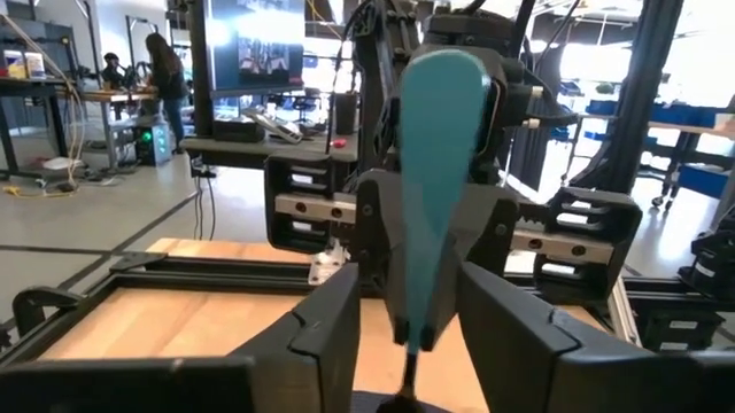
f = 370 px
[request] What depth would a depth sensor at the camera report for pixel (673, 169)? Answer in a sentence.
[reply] Its depth is about 357 centimetres.
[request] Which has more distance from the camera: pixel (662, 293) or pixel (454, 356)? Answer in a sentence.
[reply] The farther one is pixel (662, 293).
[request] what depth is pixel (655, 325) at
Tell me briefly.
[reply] Close to 60 centimetres.
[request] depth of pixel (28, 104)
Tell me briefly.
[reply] Maybe 379 centimetres.
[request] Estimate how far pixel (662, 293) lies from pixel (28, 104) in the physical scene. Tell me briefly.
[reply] Roughly 526 centimetres.
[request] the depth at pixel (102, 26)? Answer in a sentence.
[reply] It's 433 centimetres away.
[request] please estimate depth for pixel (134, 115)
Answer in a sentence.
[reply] Pixel (134, 115) sits about 429 centimetres away.
